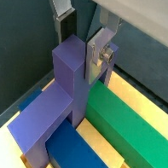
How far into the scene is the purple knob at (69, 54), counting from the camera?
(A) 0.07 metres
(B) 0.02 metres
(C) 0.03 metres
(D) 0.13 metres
D
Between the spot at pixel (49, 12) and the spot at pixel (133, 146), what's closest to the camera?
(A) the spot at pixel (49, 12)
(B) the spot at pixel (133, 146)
B
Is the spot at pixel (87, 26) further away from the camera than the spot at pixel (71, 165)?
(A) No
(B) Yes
B
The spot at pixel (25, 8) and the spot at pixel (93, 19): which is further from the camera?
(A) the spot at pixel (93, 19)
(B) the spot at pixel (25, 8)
A
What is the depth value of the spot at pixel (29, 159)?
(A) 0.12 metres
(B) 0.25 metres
A
